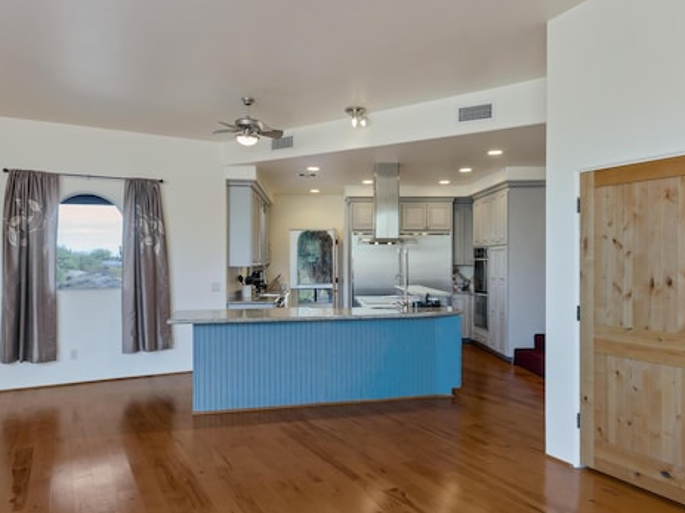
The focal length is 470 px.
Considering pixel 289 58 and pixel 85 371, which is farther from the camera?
pixel 85 371

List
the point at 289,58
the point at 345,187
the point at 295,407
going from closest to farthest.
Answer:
the point at 289,58 → the point at 295,407 → the point at 345,187

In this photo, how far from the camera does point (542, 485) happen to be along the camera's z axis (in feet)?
9.34

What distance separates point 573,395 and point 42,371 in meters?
5.44

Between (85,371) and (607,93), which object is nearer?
(607,93)

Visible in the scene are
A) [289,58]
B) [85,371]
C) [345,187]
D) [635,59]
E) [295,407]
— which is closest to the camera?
[635,59]

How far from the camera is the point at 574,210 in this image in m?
3.14

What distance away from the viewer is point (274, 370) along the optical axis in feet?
14.5

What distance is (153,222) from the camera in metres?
5.73

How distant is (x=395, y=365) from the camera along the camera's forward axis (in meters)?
4.70

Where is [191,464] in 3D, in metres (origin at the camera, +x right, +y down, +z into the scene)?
(-1.04, 1.45, 3.23)

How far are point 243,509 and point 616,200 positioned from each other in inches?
115

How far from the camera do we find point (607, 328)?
2.97 metres

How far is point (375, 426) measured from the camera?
3.98 metres

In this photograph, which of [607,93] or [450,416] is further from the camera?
[450,416]

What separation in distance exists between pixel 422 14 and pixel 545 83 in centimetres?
157

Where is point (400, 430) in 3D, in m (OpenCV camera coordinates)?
(0.48, 1.46, 3.86)

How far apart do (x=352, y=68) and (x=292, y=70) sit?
501 millimetres

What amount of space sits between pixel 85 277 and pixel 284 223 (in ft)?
12.3

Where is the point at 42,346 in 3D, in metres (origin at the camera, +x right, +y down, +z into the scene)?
(-3.31, 1.00, 5.21)

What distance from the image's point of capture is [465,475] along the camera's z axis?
3014 millimetres

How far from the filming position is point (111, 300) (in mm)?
5632

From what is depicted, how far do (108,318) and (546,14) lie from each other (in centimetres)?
537
